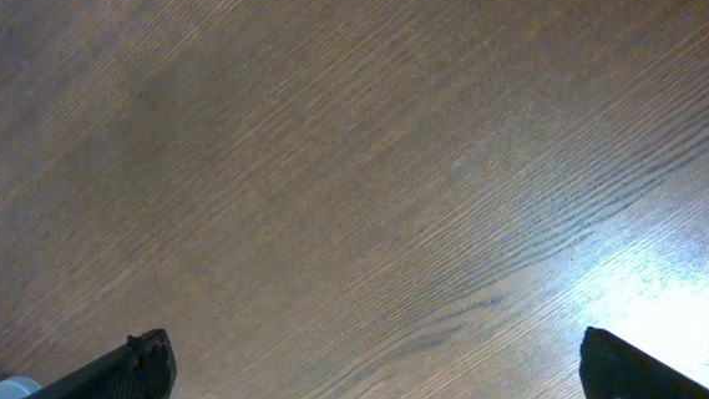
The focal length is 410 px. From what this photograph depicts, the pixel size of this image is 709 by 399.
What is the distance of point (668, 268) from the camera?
265 millimetres

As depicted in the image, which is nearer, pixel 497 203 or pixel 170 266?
pixel 497 203

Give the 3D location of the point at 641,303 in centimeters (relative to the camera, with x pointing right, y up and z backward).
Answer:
(19.8, -7.2, -26.9)

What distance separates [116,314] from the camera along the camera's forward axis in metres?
0.31

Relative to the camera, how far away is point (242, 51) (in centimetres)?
28.4

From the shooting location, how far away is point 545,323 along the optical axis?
0.28 metres

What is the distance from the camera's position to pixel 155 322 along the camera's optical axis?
0.31m

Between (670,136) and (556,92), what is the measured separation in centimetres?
8.1

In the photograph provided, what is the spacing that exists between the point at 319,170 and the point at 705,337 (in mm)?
290

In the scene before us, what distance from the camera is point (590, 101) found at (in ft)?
0.86

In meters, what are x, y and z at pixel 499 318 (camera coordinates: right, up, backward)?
(0.102, -0.084, -0.280)

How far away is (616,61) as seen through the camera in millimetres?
259

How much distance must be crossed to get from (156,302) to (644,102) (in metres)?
0.37

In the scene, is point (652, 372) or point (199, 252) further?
point (199, 252)

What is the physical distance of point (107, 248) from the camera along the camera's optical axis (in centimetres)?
30.6

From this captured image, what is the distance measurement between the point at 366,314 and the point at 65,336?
234 mm

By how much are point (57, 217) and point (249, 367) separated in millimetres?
182

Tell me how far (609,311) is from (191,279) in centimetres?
29.9

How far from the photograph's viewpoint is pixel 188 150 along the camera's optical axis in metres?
0.29

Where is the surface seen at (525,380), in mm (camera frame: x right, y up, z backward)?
(122, -129, -281)
